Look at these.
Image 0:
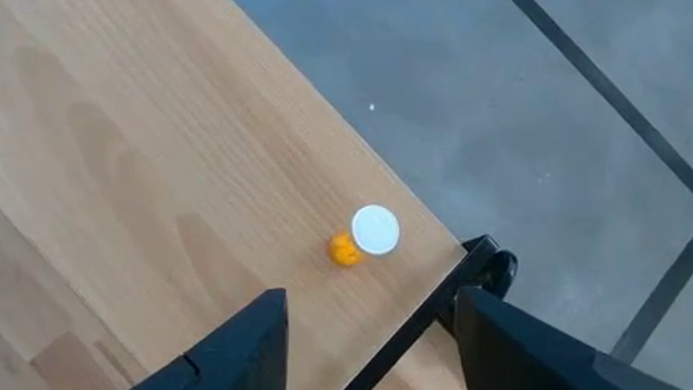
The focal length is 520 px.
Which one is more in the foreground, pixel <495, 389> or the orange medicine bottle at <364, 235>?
pixel <495, 389>

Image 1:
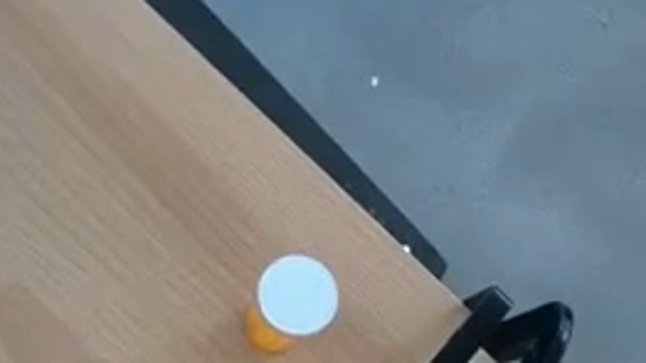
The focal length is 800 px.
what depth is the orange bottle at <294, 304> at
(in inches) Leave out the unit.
10.1

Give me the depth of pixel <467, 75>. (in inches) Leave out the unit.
61.5

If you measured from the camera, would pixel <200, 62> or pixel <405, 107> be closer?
pixel <200, 62>

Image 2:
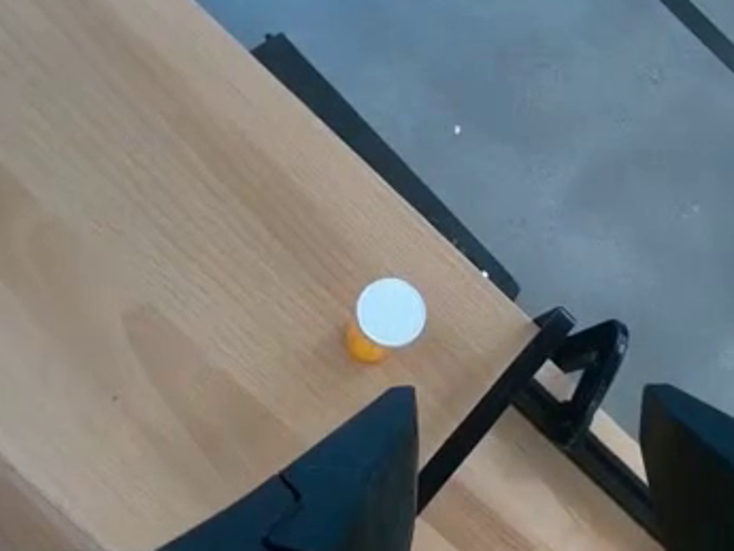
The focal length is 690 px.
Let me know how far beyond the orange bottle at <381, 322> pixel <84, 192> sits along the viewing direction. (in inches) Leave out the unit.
2.6

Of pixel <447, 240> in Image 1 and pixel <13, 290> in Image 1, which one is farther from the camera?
pixel <447, 240> in Image 1

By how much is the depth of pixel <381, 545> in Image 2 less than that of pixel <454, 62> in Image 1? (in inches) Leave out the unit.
58.5

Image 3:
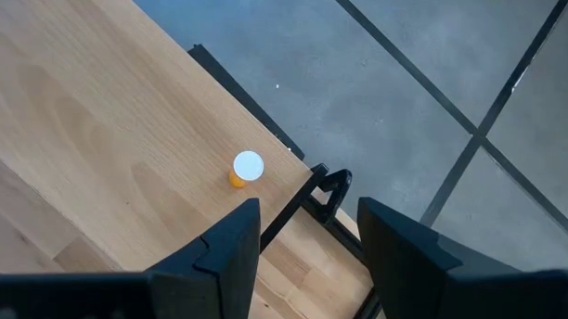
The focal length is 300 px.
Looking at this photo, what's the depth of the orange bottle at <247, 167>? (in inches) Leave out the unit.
10.2

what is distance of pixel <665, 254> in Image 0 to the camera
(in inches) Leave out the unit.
65.5

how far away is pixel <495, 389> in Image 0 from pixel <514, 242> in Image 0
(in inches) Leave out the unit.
59.4

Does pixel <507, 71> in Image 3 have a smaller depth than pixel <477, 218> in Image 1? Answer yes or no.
No.

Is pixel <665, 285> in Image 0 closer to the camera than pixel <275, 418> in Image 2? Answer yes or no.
No.

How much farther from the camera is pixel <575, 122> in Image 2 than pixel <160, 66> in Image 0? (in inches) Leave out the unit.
47.0

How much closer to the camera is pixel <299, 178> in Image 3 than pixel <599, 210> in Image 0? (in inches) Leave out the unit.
51.3

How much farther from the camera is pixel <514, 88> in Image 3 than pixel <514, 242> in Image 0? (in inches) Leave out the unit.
19.5

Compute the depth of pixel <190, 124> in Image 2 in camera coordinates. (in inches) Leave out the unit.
13.5

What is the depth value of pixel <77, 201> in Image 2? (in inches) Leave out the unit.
12.7

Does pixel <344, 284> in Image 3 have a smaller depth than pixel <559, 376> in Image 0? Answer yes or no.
No.

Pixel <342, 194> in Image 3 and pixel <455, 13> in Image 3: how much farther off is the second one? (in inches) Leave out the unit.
61.3

